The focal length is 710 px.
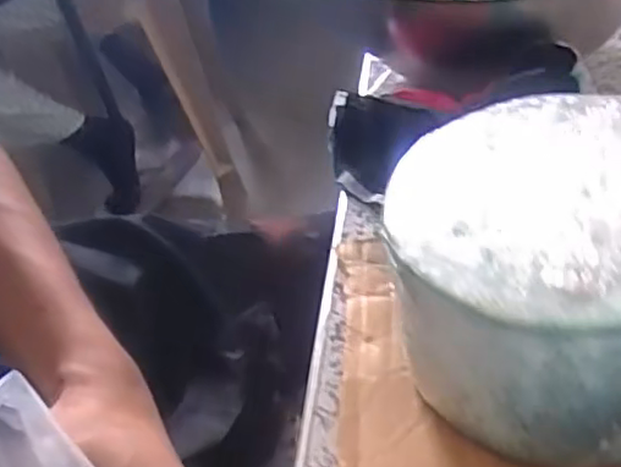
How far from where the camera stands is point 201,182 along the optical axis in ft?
5.427

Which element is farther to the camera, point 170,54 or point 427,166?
point 170,54

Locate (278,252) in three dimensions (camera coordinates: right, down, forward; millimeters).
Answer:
(-28, 19, 667)

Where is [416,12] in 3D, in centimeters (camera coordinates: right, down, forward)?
(5.9, -11.8, 39.6)

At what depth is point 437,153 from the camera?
0.971 ft

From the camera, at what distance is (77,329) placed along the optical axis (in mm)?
337

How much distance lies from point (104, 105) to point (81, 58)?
103 millimetres

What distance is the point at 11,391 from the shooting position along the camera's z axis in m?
0.215

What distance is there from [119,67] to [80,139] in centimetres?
25.1

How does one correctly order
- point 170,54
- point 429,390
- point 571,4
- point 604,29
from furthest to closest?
1. point 170,54
2. point 604,29
3. point 571,4
4. point 429,390

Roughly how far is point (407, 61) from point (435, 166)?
0.175 m

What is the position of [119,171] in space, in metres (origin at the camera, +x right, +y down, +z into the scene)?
(-0.383, -0.120, 1.557)

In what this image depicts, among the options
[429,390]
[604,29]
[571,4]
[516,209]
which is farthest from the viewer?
[604,29]

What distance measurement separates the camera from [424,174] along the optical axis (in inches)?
11.22

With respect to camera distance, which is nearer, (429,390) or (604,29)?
(429,390)

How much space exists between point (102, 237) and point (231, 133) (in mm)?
1089

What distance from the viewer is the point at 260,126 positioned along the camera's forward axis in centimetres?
166.9

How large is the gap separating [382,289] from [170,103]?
1.416 m

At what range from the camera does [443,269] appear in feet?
0.781

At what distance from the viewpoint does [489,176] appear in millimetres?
273

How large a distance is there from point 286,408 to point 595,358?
0.397 metres

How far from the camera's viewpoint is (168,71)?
163.1cm
